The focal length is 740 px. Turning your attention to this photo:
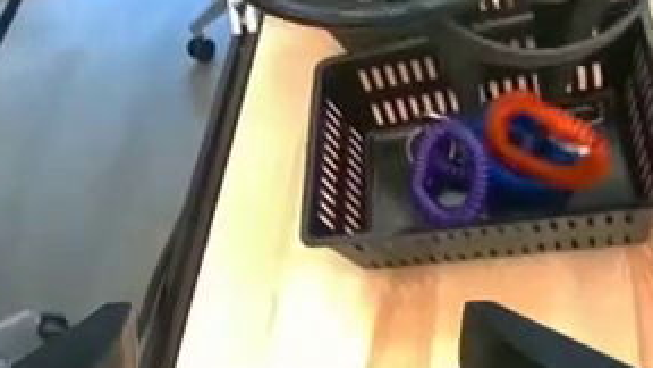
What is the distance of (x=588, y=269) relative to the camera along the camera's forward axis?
339mm

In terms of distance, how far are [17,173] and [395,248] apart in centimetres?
177.0

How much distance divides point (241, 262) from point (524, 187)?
0.15m

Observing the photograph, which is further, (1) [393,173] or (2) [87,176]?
(2) [87,176]

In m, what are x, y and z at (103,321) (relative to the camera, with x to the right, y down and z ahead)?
(-0.029, 0.018, 0.093)

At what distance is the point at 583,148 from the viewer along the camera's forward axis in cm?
35.8

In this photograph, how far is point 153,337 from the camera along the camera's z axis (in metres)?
0.39

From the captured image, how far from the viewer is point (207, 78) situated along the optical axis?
1823mm

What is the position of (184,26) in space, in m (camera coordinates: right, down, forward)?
(-0.389, -0.428, 1.982)

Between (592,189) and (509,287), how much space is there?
62 millimetres

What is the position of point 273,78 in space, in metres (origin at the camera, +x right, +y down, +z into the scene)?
(-0.036, -0.068, 0.478)

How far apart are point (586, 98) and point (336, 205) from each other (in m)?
0.14

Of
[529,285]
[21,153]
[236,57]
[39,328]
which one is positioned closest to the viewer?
[529,285]

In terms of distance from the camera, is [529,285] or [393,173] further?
[393,173]

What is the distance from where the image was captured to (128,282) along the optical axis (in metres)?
1.54

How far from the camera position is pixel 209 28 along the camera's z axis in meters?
1.92

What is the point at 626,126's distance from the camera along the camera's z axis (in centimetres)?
36.3

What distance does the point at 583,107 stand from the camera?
385mm

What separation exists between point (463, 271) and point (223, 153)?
17.4 cm

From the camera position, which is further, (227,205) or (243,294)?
(227,205)

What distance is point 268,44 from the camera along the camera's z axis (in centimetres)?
49.9

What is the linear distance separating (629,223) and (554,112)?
2.92 inches

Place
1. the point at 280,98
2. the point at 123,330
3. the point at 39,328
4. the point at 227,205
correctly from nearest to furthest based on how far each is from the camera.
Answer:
1. the point at 123,330
2. the point at 227,205
3. the point at 280,98
4. the point at 39,328
